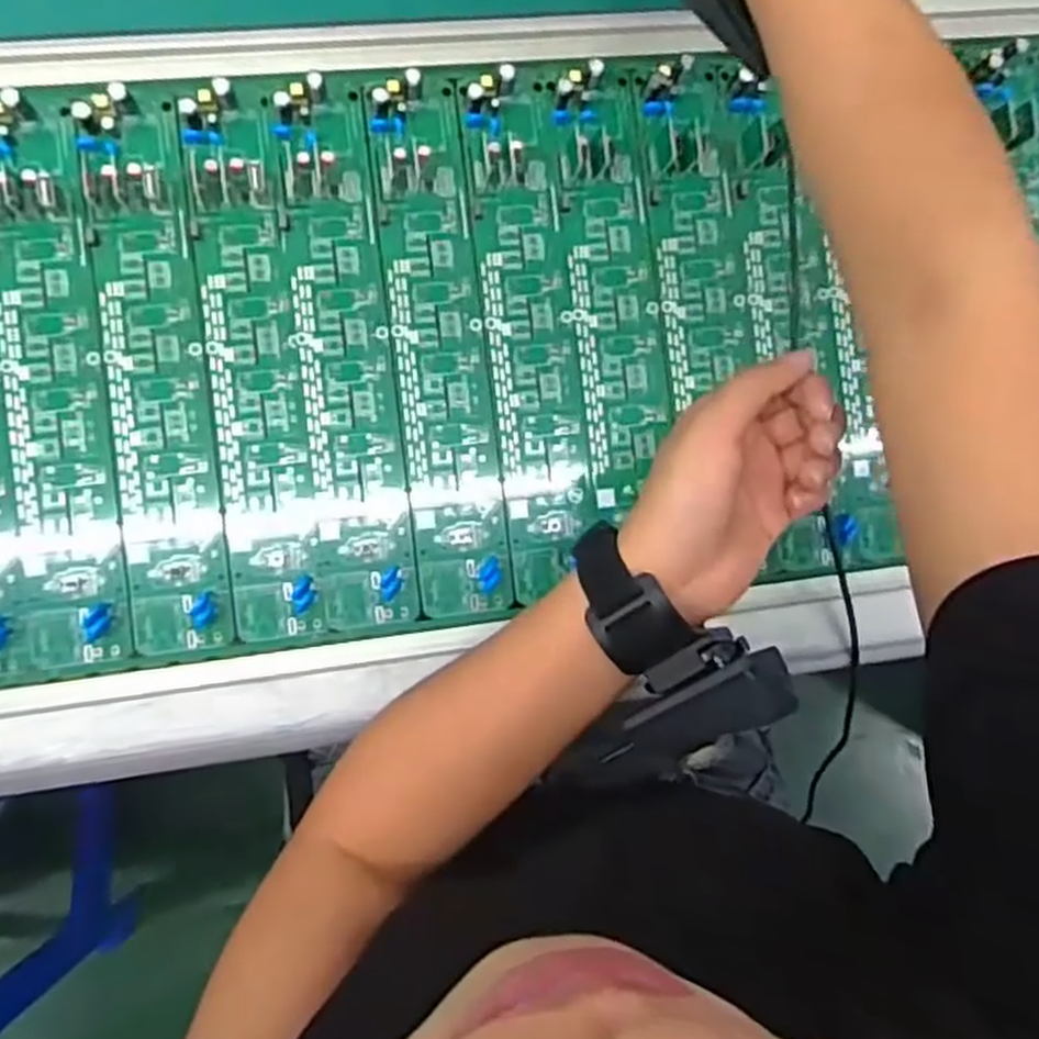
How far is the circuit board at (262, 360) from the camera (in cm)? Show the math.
Edges: (220, 80), (287, 644)
Real span ≈ 28.6 cm
Span in pixels = sqrt((287 - 220)^2 + (644 - 80)^2) = 568 px
Focal length ≈ 850 px
Depth = focal length * real span / span in pixels = 850 * 28.6 / 568 = 42.8 cm
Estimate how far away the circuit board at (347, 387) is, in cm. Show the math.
Edges: (311, 75), (375, 631)
Real span ≈ 28.5 cm
Span in pixels = sqrt((375 - 311)^2 + (631 - 75)^2) = 560 px
Depth = focal length * real span / span in pixels = 850 * 28.5 / 560 = 43.3 cm
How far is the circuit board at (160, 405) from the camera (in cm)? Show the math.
Edges: (118, 83), (186, 656)
Real span ≈ 28.6 cm
Span in pixels = sqrt((186 - 118)^2 + (656 - 83)^2) = 577 px
Depth = focal length * real span / span in pixels = 850 * 28.6 / 577 = 42.1 cm
